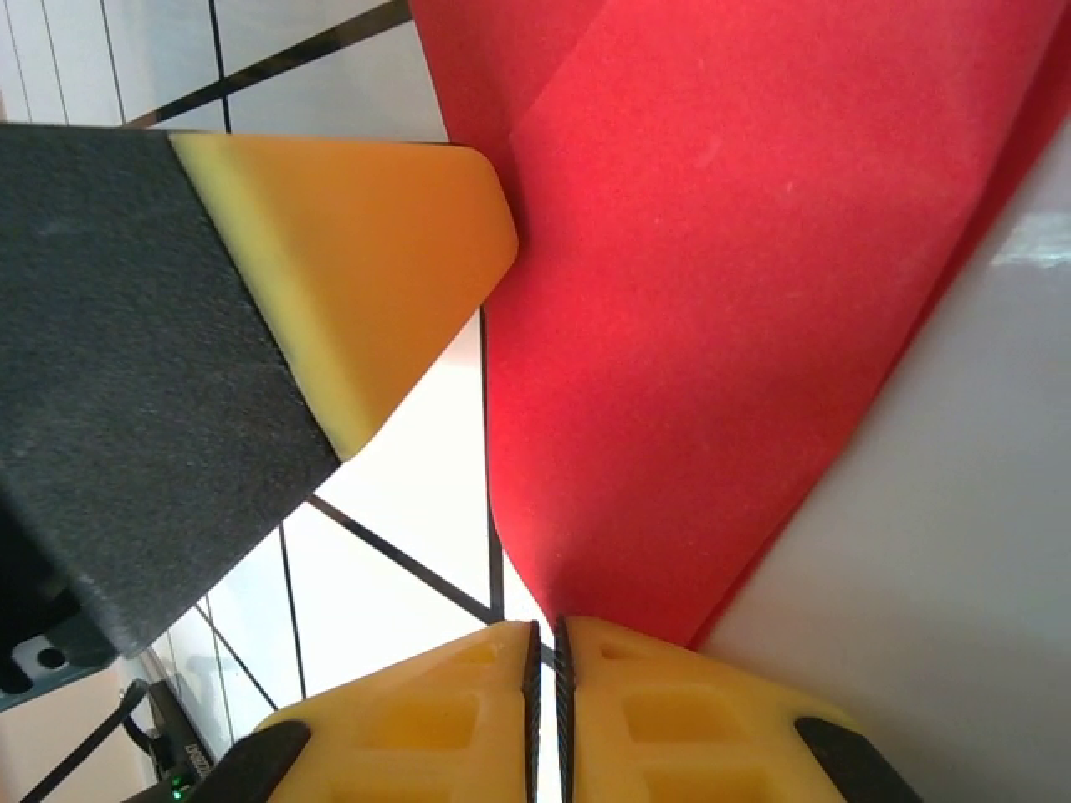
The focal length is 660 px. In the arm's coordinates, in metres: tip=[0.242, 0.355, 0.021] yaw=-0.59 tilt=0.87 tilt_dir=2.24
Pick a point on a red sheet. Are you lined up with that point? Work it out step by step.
Red sheet: pixel (748, 184)
Where the gripper would land, going straight down: (590, 630)
Gap right in the picture ≈ 0.024 m
Gap up in the picture ≈ 0.061 m
Picture right, in the arm's axes = (cos(yaw), sin(yaw)) = (cos(-0.59), sin(-0.59)) = (0.831, -0.556)
Picture up, in the arm's axes = (-sin(yaw), cos(yaw)) = (0.556, 0.831)
Move = gap right × picture right + gap up × picture up = 0.024 × (0.831, -0.556) + 0.061 × (0.556, 0.831) = (0.054, 0.037) m
Target = tip + move = (0.242, 0.355) + (0.054, 0.037) = (0.296, 0.392) m
Length of the move = √(0.054² + 0.037²) = 0.065 m
Lined up (within 0.02 m)? 0.065 ≥ 0.02, so no
